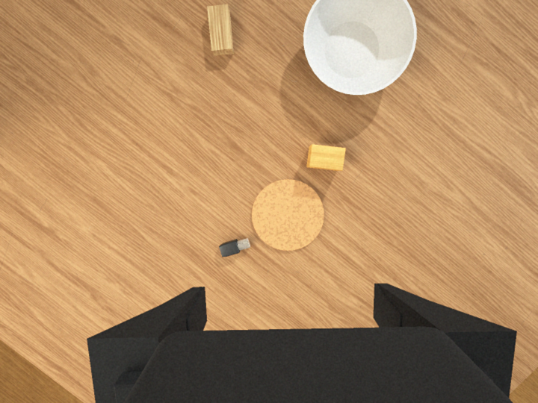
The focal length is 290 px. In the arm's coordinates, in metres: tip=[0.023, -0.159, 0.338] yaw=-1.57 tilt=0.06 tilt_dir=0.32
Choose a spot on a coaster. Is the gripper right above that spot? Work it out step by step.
Coaster: at (288, 214)
Spot straight below the gripper: (281, 218)
Error right in the picture ≈ 0.009 m
Error up in the picture ≈ 0.006 m
Picture right, in the arm's axes = (cos(yaw), sin(yaw)) = (cos(-1.57), sin(-1.57)) = (0.001, -1.000)
Picture up, in the arm's axes = (-sin(yaw), cos(yaw)) = (1.000, 0.001)
Move = error right × picture right + error up × picture up = 0.009 × (0.001, -1.000) + 0.006 × (1.000, 0.001) = (0.006, -0.009) m
Goal = tip + move = (0.023, -0.159) + (0.006, -0.009) = (0.029, -0.168) m
Length of the move = √(0.006² + (-0.009)²) = 0.011 m
Lined up (within 0.02 m)? 0.011 < 0.02, so yes
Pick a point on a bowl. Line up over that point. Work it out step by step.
Bowl: at (359, 42)
Spot straight below the gripper: (281, 218)
Error right in the picture ≈ 0.102 m
Error up in the picture ≈ 0.221 m
Picture right, in the arm's axes = (cos(yaw), sin(yaw)) = (cos(-1.57), sin(-1.57)) = (0.001, -1.000)
Picture up, in the arm's axes = (-sin(yaw), cos(yaw)) = (1.000, 0.001)
Move = error right × picture right + error up × picture up = 0.102 × (0.001, -1.000) + 0.221 × (1.000, 0.001) = (0.221, -0.102) m
Goal = tip + move = (0.023, -0.159) + (0.221, -0.102) = (0.244, -0.261) m
Length of the move = √(0.221² + (-0.102)²) = 0.243 m
Lined up before the move (within 0.02 m)? 0.243 ≥ 0.02, so no
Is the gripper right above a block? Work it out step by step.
Block: at (326, 157)
Spot straight below the gripper: (281, 218)
Error right in the picture ≈ 0.055 m
Error up in the picture ≈ 0.079 m
Picture right, in the arm's axes = (cos(yaw), sin(yaw)) = (cos(-1.57), sin(-1.57)) = (0.001, -1.000)
Picture up, in the arm's axes = (-sin(yaw), cos(yaw)) = (1.000, 0.001)
Move = error right × picture right + error up × picture up = 0.055 × (0.001, -1.000) + 0.079 × (1.000, 0.001) = (0.079, -0.055) m
Goal = tip + move = (0.023, -0.159) + (0.079, -0.055) = (0.102, -0.214) m
Length of the move = √(0.079² + (-0.055)²) = 0.096 m
Lined up (within 0.02 m)? 0.096 ≥ 0.02, so no
